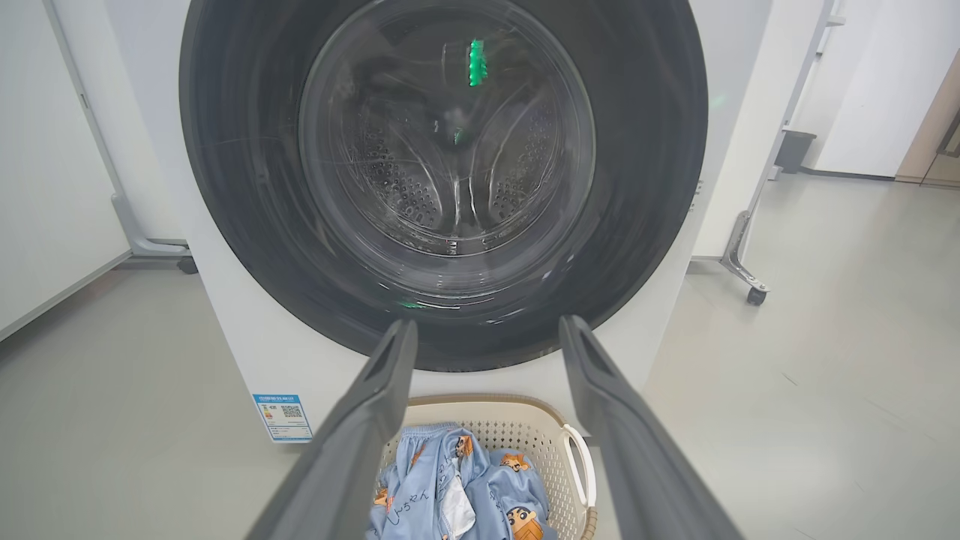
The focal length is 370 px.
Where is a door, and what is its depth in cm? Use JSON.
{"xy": [637, 188], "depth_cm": 37.0}
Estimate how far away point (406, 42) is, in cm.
33.2
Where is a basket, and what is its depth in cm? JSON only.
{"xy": [555, 436], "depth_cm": 49.0}
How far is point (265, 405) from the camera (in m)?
0.52
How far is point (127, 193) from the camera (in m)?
0.93
